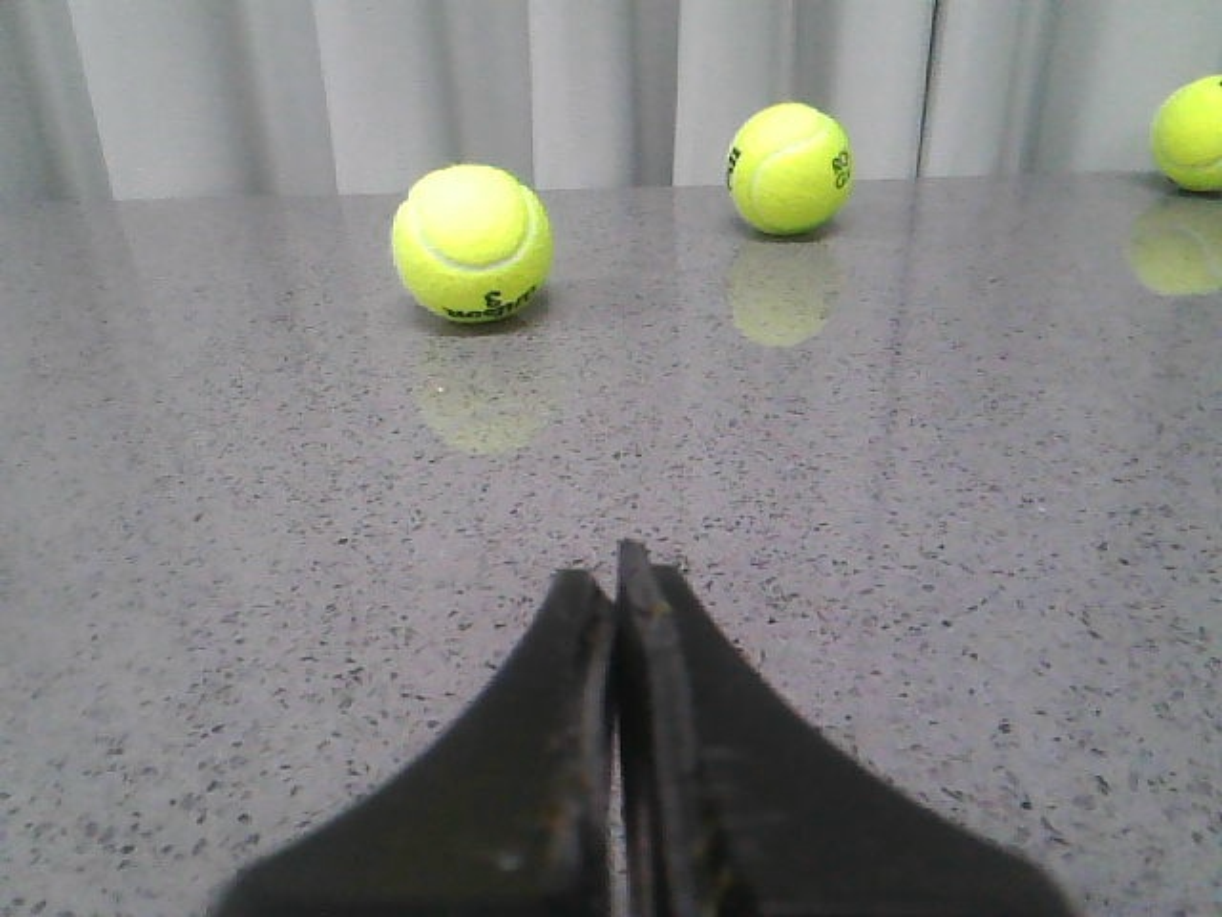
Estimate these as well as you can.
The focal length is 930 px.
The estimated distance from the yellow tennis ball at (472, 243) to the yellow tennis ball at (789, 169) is 0.19 m.
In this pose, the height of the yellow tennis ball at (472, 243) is 0.06 m.
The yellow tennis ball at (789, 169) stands 0.06 m high.
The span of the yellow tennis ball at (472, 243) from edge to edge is 0.07 m.
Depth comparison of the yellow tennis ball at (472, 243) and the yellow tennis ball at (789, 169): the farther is the yellow tennis ball at (789, 169).
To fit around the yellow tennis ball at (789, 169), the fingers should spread 0.06 m.
